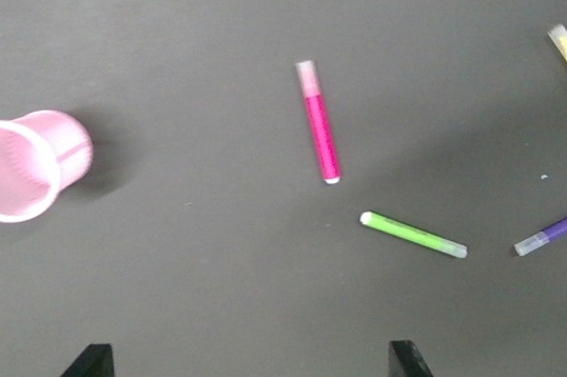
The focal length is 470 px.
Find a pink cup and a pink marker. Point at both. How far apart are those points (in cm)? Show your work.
Pink cup: at (13, 165), depth ≈ 48.2 cm
Pink marker: at (316, 120), depth ≈ 49.2 cm
Gap across the image ≈ 31.6 cm
Depth gap = 49.2 - 48.2 = 1.0 cm
Distance = √(gap across the image² + depth gap²) = √(31.6² + 1.0²) = 31.6 cm
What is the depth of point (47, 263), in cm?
53.2
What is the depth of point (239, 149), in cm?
50.5
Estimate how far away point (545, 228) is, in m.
0.552
